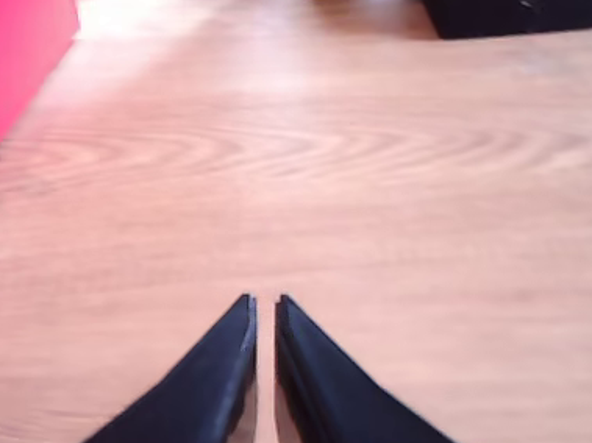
| the spot at pixel x=481, y=183 range from camera | 347 mm |
| the spot at pixel x=292, y=281 observed depth | 308 mm |
| estimated depth of the spot at pixel x=299, y=323 | 118 mm |
| depth reading for the spot at pixel x=158, y=231 | 336 mm |
| larger camera distance the spot at pixel x=589, y=125 or the spot at pixel x=111, y=382 | the spot at pixel x=589, y=125 |
| camera depth of the spot at pixel x=92, y=253 | 328 mm |
